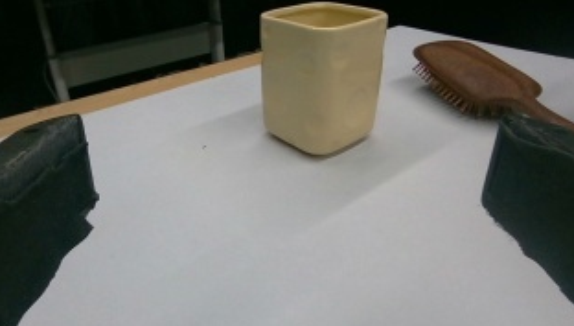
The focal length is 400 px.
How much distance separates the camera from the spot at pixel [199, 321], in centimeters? approximately 20.8 cm
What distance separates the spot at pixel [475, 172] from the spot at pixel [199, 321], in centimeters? approximately 24.3 cm
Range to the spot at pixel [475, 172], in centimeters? approximately 33.0 cm
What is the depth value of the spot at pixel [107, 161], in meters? approximately 0.337 m
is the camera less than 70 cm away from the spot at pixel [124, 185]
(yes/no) yes
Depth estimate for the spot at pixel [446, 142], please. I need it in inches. approximately 14.6 in
